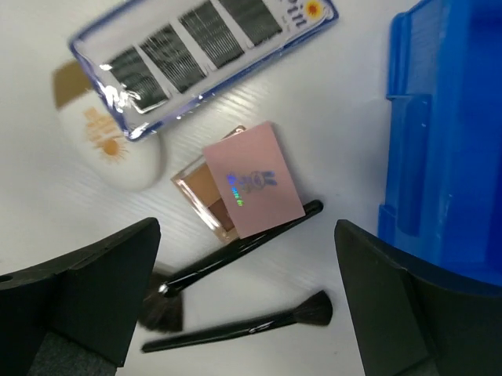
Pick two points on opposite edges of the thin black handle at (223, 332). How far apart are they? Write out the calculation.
Actual size ≈ 14.0 cm
Endpoints: (143, 351), (294, 317)
Apparent size = √((294 - 143)² + (351 - 317)²) = 155 px
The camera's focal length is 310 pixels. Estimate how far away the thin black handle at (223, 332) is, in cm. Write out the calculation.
Distance from the camera = focal length · actual size / apparent size = 310 · 14.0 / 155 = 28.0 cm
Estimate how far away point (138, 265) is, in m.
0.12
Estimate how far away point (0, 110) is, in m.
0.23
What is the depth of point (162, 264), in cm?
25.9
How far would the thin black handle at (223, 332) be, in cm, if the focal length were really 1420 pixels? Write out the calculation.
Distance from the camera = focal length · actual size / apparent size = 1420 · 14.0 / 155 = 128.3 cm
